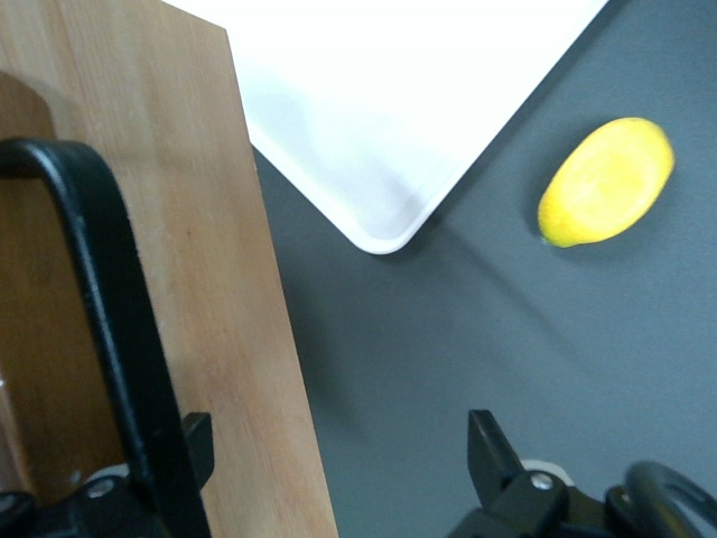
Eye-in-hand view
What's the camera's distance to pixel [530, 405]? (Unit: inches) Approx. 13.1 inches.
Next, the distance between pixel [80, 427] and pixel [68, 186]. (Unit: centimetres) Approx. 7.2 centimetres.
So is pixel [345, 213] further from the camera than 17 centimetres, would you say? Yep.
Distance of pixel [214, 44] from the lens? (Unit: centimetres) Approx. 19.9 centimetres.
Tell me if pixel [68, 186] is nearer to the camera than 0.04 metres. Nope.
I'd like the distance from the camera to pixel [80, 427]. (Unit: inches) Approx. 4.8 inches.
